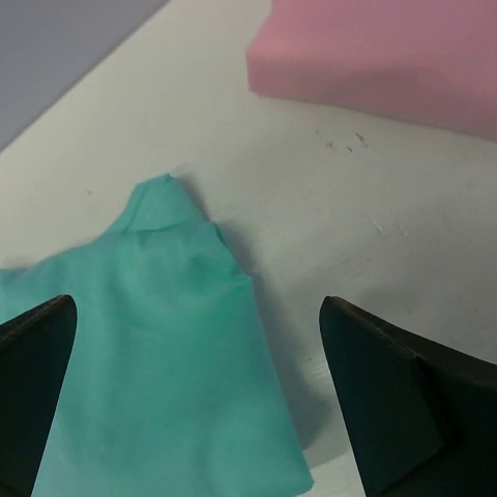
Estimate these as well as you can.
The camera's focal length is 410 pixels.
**Question:** Tell me whether the jaws would still fall short of the pink shirt at pixel (407, 62) once pushed 2 inches along their axis.
**Answer:** Yes.

**Question:** how far to the teal shirt at pixel (148, 362) from the fingertips
Give it in inches.
**Answer:** 4.2 inches.

**Question:** Based on this wrist cam shot, is the pink shirt at pixel (407, 62) left of where the TCP is now?
**Answer:** No.

